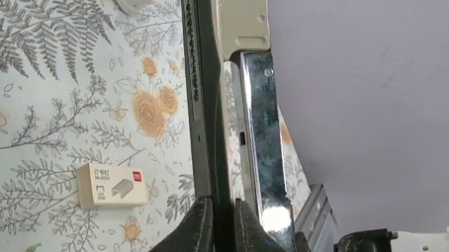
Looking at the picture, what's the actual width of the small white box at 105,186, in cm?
3.1
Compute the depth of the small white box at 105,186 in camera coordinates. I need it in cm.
28.1
